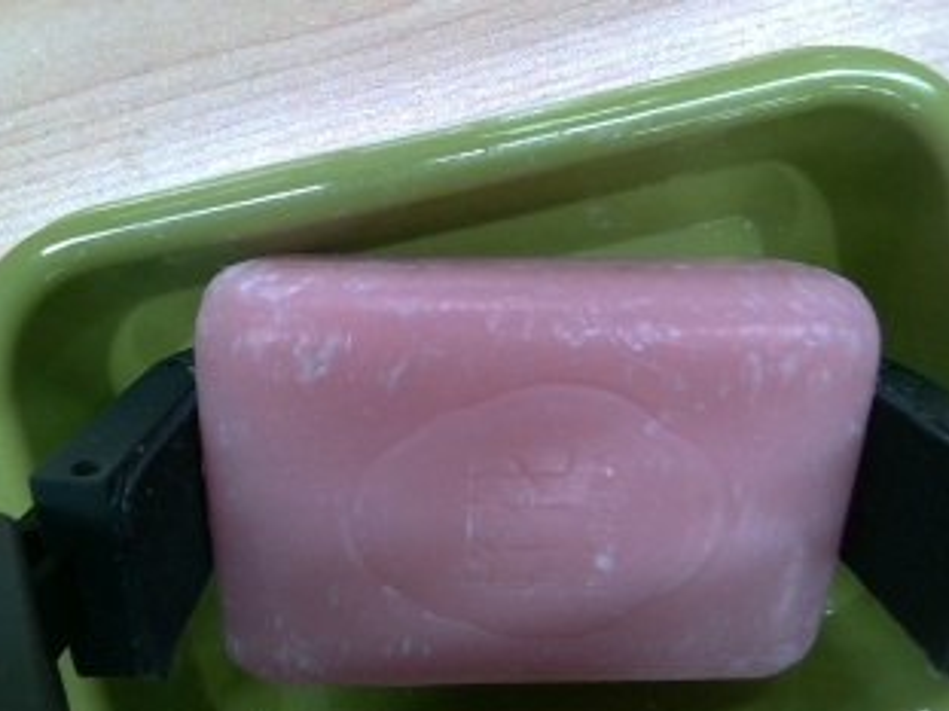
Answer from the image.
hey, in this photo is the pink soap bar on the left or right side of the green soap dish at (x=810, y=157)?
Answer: Left.
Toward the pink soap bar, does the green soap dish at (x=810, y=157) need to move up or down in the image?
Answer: Down.
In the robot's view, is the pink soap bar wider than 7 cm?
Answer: No.
